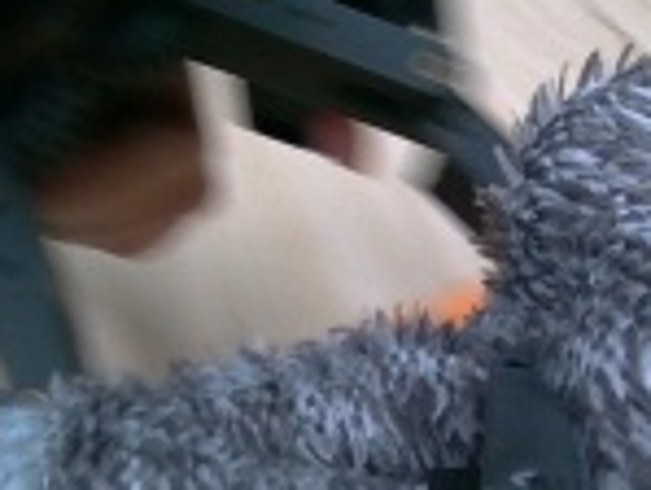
true distance the surface at (x=613, y=470) to the surface at (x=294, y=400) ... 3.4 cm
d(the surface at (x=513, y=448), the surface at (x=76, y=129)) ... 12.0 cm
the surface at (x=425, y=404) observed depth ... 9.4 cm
estimated depth of the surface at (x=294, y=422) ... 9.6 cm
the surface at (x=76, y=129) vs the surface at (x=513, y=448) nearer ... The surface at (x=513, y=448)
